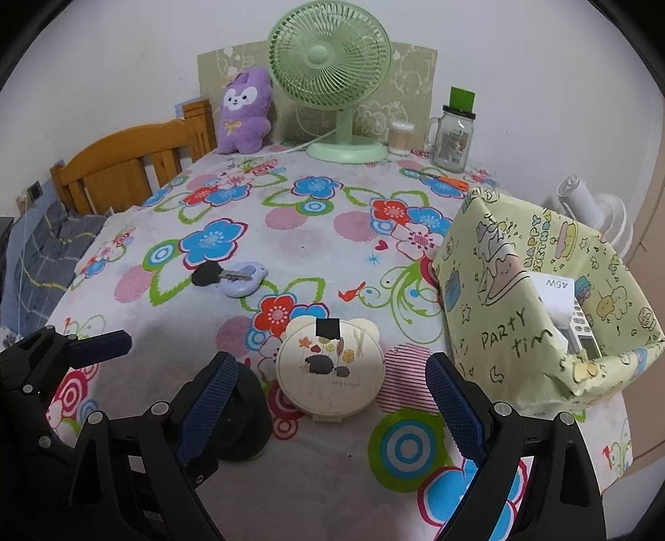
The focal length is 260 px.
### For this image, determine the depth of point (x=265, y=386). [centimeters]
16 centimeters

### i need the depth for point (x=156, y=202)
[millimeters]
357 millimeters

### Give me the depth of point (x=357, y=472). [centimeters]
12 centimeters

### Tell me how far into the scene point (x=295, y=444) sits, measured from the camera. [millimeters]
134 millimeters

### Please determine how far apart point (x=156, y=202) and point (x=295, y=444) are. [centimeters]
44 centimeters

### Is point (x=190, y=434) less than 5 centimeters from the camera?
Nope

